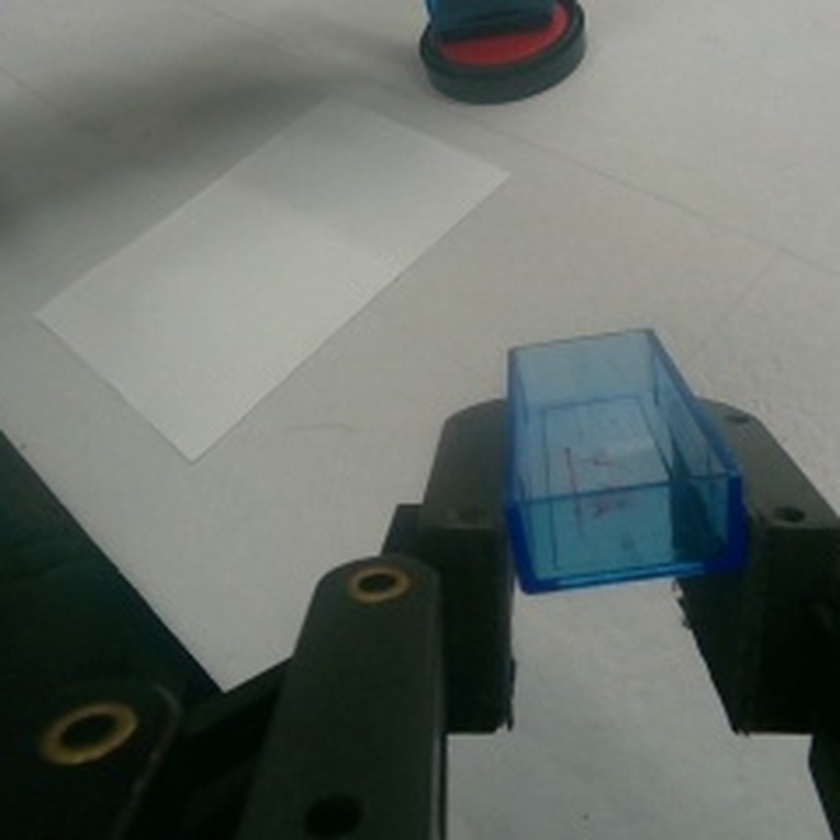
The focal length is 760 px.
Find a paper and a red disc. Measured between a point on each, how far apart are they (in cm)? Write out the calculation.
Paper: at (215, 302), depth ≈ 26.6 cm
Red disc: at (495, 50), depth ≈ 30.2 cm
Offset across the image ≈ 14.3 cm
Depth offset = 30.2 - 26.6 = 3.6 cm
Total distance = √(offset across the image² + depth offset²) = √(14.3² + 3.6²) = 14.7 cm
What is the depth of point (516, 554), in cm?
8.0
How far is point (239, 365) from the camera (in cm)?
24.8
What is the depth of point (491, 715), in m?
0.080
